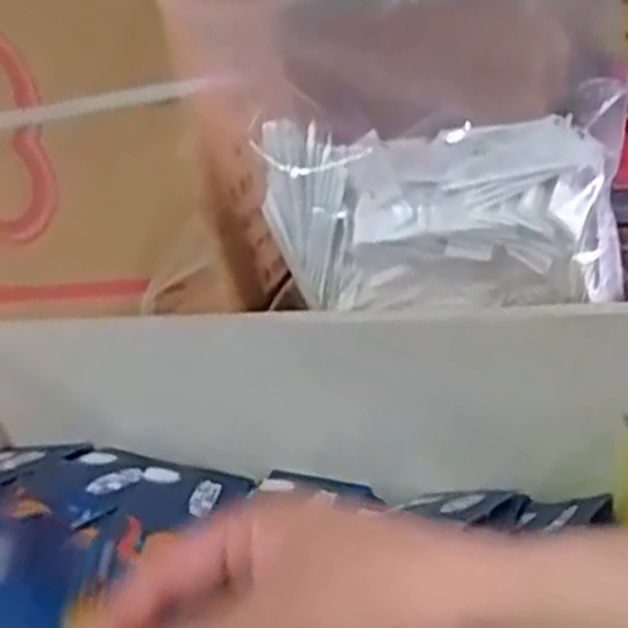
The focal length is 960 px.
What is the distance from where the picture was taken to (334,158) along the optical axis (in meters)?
0.647

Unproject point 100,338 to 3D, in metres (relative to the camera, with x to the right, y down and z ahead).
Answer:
(-0.150, 0.019, 0.698)

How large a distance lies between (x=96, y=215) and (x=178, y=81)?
120mm

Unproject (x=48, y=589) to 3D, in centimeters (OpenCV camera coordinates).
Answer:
(-9.8, 10.2, 35.6)

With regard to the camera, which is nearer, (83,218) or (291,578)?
(291,578)

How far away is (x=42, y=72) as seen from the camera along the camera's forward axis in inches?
26.76

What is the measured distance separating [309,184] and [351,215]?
0.033 metres

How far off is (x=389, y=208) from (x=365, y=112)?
8.4cm

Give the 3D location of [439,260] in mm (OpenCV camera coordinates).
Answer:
(81, -34, 618)

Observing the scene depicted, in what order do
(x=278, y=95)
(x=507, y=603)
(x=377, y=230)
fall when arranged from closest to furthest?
(x=507, y=603)
(x=377, y=230)
(x=278, y=95)

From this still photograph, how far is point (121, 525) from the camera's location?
610mm

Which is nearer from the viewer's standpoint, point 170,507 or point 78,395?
point 170,507

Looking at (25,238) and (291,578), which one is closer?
(291,578)

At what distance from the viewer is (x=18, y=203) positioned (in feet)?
2.331

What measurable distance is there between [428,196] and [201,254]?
175mm

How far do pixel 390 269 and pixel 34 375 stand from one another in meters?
0.273

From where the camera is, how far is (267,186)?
65.3 cm

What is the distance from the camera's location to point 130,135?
659 mm

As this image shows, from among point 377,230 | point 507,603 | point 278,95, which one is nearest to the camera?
point 507,603

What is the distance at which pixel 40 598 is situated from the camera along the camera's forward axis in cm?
35.3

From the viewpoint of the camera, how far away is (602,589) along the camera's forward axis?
11.39 inches

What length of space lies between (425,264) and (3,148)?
29.9cm

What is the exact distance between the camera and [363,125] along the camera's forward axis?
0.678 meters
